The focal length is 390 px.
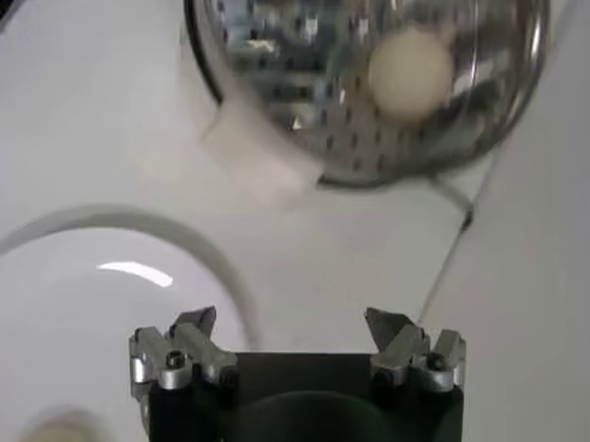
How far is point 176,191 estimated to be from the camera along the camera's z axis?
1.455ft

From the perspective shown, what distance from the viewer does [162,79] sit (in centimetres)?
43.8

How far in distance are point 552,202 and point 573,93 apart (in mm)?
180

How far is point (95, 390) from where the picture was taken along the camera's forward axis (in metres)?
0.411

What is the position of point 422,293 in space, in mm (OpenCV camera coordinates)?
(177, 102, 561)

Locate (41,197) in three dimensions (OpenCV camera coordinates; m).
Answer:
(-0.266, -0.024, 0.395)

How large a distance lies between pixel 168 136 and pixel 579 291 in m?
0.670

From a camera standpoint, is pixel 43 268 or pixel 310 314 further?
pixel 310 314

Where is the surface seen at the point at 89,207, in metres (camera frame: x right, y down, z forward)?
(-0.222, -0.015, 0.411)

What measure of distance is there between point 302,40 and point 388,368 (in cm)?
28.6

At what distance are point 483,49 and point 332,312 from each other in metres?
0.335

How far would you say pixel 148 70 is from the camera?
0.432 meters

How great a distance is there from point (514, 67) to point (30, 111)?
46.1 centimetres

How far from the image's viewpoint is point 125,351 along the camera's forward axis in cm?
42.2

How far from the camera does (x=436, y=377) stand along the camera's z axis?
5.79 inches

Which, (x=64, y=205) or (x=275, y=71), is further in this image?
(x=64, y=205)

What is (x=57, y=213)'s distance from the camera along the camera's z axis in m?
0.400

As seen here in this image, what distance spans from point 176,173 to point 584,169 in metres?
0.644

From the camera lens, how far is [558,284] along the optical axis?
2.092 feet

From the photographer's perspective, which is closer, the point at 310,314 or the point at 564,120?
the point at 310,314

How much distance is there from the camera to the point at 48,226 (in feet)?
1.303

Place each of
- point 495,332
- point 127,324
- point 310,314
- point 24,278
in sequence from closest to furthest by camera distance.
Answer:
point 24,278 → point 127,324 → point 310,314 → point 495,332

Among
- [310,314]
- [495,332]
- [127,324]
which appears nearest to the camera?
[127,324]
